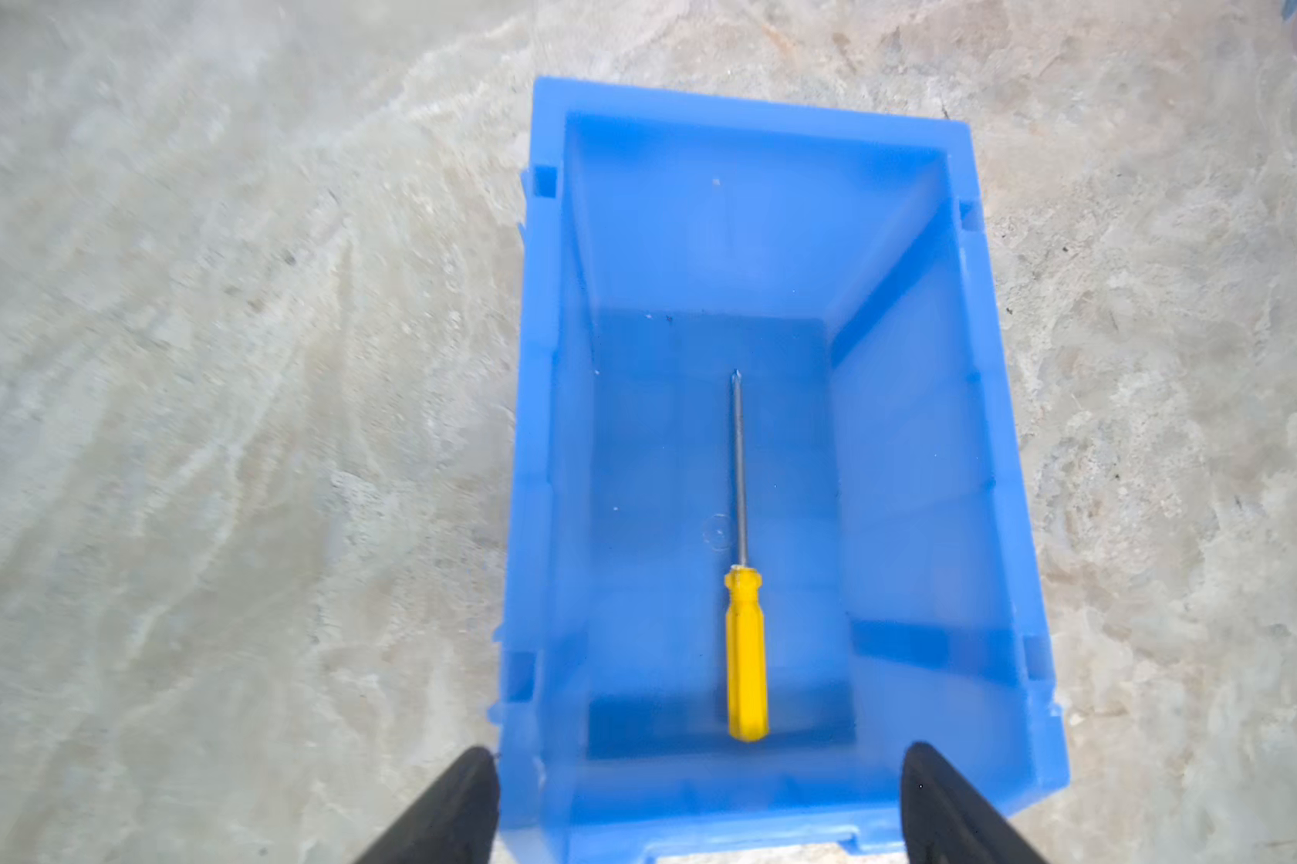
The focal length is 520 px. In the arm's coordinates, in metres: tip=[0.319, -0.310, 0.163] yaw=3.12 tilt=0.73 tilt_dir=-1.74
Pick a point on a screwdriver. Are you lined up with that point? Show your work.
Screwdriver: at (745, 615)
Spot straight below the gripper: (656, 676)
Offset right in the image ≈ 0.039 m
Offset up in the image ≈ 0.025 m
Image right, in the arm's axes = (cos(yaw), sin(yaw)) = (cos(3.12), sin(3.12)) = (-1.000, 0.022)
Image up, in the arm's axes = (-sin(yaw), cos(yaw)) = (-0.022, -1.000)
Move = offset right × image right + offset up × image up = 0.039 × (-1.000, 0.022) + 0.025 × (-0.022, -1.000) = (-0.040, -0.024) m
Target = tip + move = (0.319, -0.310) + (-0.040, -0.024) = (0.279, -0.334) m
Length of the move = √((-0.040)² + (-0.024)²) = 0.047 m
Lined up (within 0.02 m)? 0.047 ≥ 0.02, so no
